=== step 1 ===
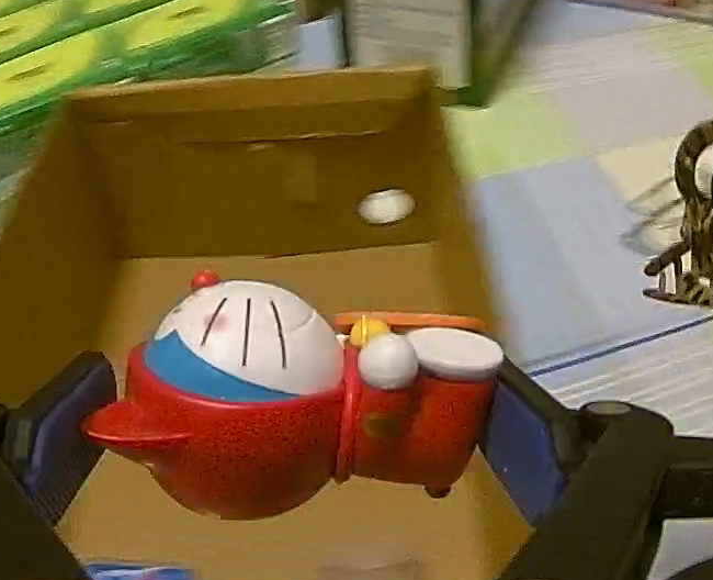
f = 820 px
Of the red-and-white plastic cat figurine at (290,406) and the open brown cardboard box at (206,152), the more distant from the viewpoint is the open brown cardboard box.
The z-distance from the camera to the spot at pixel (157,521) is 38 centimetres.
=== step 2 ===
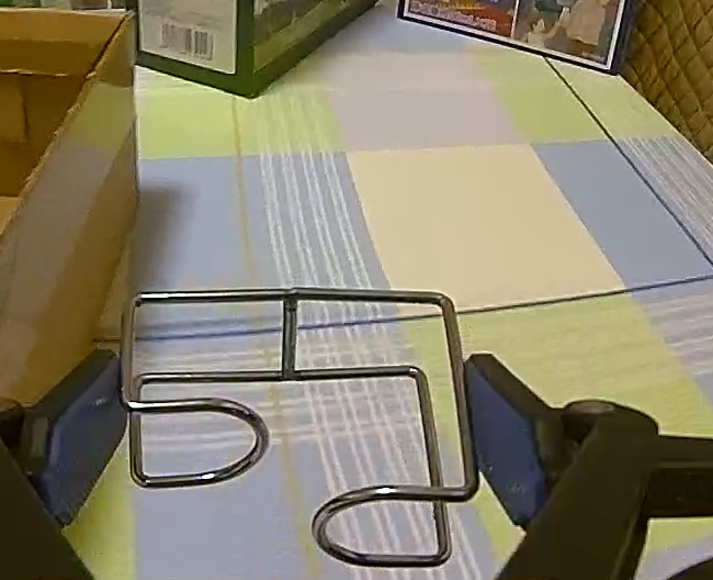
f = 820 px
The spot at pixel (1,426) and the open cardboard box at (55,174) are 23 centimetres apart.
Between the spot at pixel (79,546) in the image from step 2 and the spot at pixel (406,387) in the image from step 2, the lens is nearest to the spot at pixel (79,546) in the image from step 2.
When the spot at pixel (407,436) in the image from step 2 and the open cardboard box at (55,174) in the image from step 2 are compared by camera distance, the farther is the spot at pixel (407,436) in the image from step 2.
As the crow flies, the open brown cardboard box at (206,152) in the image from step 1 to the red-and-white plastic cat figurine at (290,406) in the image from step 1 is 36 centimetres.
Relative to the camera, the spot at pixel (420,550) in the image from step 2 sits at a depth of 33 centimetres.
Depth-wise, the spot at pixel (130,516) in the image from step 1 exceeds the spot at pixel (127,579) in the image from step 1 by 6 centimetres.
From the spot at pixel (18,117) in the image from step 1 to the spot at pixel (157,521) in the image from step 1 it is 27 centimetres.
